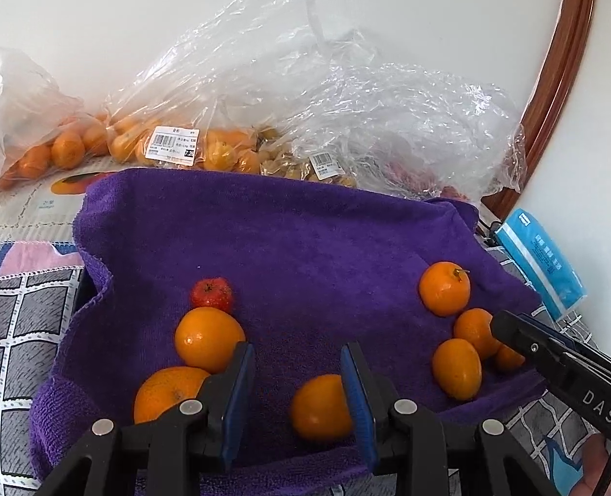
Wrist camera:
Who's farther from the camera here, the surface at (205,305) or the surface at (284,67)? the surface at (284,67)
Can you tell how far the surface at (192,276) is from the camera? 177 millimeters
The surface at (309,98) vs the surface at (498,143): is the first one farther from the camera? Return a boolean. false
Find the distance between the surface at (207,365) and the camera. 119 millimeters
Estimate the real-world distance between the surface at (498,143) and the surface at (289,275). 432 millimeters
